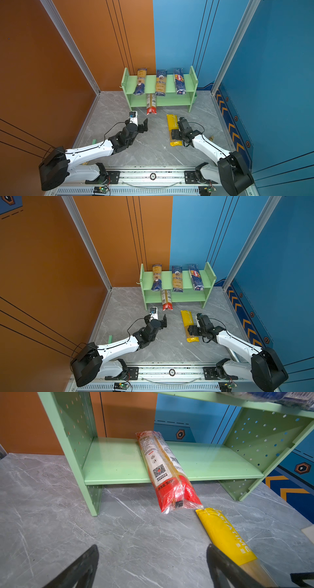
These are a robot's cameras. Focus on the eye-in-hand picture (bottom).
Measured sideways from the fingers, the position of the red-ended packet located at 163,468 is 2.2 cm to the right.
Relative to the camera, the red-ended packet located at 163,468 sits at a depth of 21.4 cm.
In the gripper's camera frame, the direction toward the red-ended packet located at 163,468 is up.
